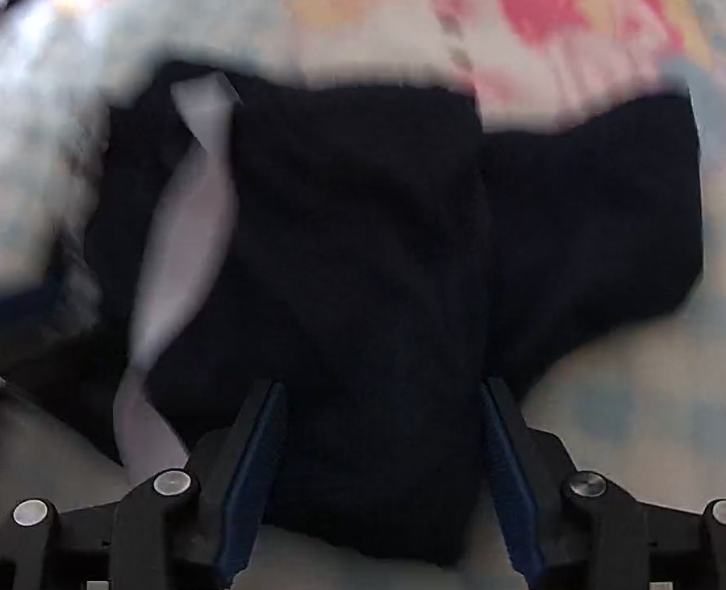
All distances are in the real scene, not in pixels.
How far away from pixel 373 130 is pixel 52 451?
0.143 metres

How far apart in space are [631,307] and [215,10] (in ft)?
0.821

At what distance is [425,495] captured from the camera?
0.102 m

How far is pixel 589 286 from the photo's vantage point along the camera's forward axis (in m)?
0.115

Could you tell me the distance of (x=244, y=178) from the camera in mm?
129

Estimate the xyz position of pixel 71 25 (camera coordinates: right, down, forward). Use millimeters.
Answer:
(-207, -184, 265)

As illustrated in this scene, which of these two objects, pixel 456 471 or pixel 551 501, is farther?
pixel 456 471

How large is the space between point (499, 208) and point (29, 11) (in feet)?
1.409

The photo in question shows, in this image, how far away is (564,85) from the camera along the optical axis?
171mm

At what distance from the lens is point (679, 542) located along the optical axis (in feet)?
0.205

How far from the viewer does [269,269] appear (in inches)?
4.78

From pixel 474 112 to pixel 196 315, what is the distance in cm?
9.9

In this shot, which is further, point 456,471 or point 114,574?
point 456,471

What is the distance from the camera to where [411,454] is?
10.4cm

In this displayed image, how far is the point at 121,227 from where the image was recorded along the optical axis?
0.141 meters

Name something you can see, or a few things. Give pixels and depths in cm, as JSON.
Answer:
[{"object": "shorts", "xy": [362, 238], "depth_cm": 12.2}]

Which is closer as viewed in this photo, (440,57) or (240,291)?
(240,291)

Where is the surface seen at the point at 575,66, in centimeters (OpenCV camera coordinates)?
(8.8, -9.4, 17.7)
